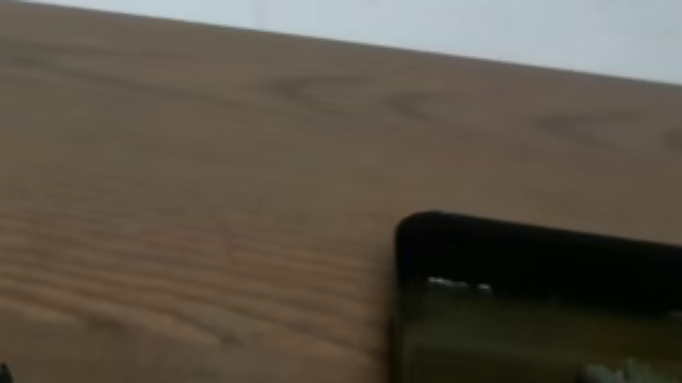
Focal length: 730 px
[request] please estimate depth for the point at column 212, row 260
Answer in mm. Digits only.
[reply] 362
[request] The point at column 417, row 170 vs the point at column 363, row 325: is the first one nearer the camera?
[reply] No.
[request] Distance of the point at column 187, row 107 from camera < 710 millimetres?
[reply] Yes.
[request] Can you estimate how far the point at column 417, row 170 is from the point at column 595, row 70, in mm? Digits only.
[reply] 239
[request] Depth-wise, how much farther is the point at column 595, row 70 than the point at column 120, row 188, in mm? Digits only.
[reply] 212
